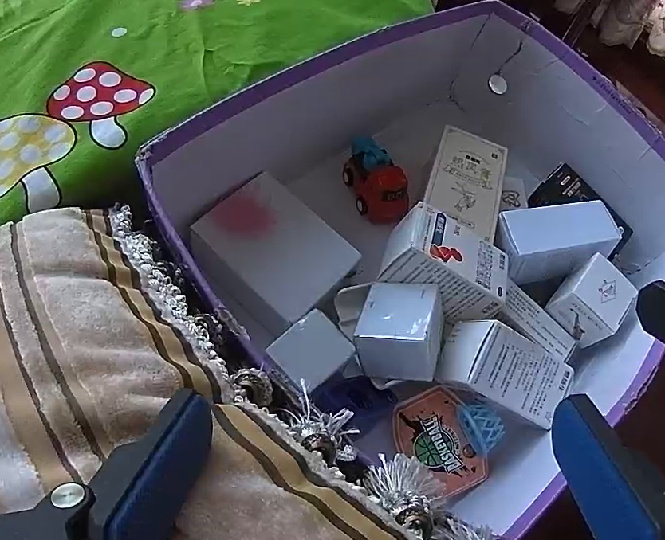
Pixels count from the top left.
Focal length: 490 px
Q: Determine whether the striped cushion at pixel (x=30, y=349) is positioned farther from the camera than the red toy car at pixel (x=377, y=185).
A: no
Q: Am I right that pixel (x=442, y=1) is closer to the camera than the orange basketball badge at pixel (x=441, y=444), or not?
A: no
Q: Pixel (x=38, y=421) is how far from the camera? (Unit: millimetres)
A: 99mm
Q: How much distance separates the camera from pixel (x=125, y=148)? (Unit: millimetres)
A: 226mm
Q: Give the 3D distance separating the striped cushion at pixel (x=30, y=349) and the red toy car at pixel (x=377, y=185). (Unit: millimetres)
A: 256mm
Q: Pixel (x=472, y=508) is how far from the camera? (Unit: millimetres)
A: 248mm
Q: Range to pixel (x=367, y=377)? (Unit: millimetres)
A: 272mm
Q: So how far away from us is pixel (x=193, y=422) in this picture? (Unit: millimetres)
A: 99mm
